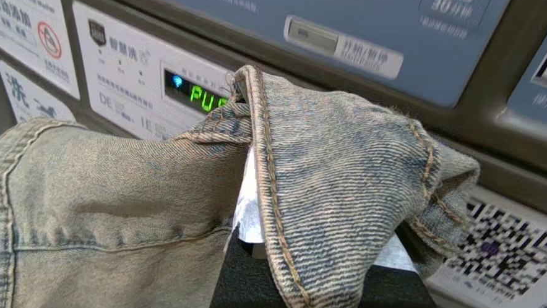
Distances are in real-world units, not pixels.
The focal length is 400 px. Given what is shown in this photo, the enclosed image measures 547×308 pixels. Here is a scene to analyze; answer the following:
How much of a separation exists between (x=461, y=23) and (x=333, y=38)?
59mm

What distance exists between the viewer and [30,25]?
0.347 meters

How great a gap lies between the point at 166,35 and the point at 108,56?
72 mm

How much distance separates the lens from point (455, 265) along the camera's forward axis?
9.94 inches

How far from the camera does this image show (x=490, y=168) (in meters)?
0.203

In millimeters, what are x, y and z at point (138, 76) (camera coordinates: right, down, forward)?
(-100, -57, 293)

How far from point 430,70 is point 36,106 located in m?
0.422

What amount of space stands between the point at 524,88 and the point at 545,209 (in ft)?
0.226

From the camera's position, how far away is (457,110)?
19.4cm

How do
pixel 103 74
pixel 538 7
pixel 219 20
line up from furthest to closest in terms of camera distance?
pixel 103 74, pixel 219 20, pixel 538 7

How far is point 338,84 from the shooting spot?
21.5 centimetres

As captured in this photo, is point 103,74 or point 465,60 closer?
point 465,60

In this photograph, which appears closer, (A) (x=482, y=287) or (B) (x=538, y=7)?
(B) (x=538, y=7)

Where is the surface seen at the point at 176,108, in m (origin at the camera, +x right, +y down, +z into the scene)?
(-0.072, -0.033, 0.292)

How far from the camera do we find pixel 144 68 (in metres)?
0.284

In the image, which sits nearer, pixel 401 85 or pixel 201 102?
pixel 401 85

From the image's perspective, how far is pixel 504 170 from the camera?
20.1 cm

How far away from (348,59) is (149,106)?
17.0 cm

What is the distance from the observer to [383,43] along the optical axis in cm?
19.0

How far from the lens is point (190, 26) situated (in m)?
0.240

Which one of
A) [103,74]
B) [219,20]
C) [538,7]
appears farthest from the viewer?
[103,74]

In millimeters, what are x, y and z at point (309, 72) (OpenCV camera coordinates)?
(19, -45, 219)

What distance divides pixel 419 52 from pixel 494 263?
13.9cm
